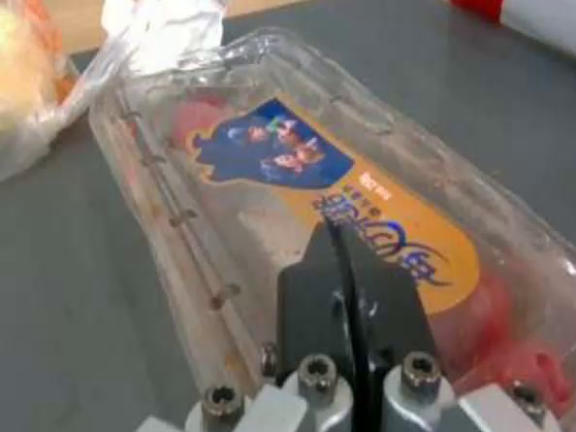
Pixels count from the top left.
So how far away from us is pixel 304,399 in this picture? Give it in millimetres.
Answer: Somewhere near 91 millimetres.
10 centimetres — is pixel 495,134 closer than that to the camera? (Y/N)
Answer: N
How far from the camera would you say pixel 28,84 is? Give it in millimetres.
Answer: Approximately 237 millimetres.
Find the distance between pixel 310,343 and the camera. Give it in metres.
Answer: Its depth is about 0.102 metres.
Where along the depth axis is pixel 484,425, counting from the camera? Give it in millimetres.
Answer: The camera is 77 millimetres from pixel 484,425.
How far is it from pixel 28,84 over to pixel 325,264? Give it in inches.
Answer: Around 7.4 inches.
